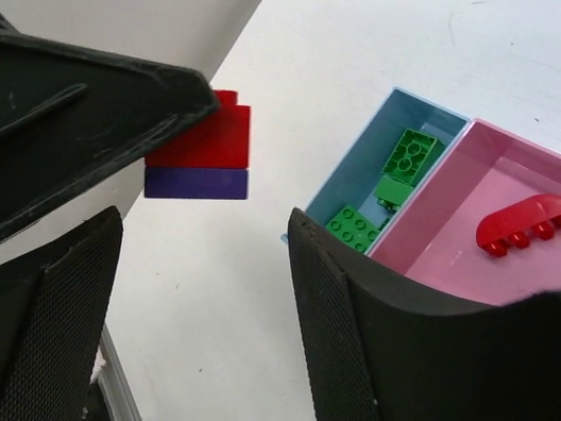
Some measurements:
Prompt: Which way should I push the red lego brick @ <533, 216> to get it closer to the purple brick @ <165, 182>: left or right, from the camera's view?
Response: left

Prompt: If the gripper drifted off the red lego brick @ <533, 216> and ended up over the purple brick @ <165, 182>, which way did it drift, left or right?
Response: left

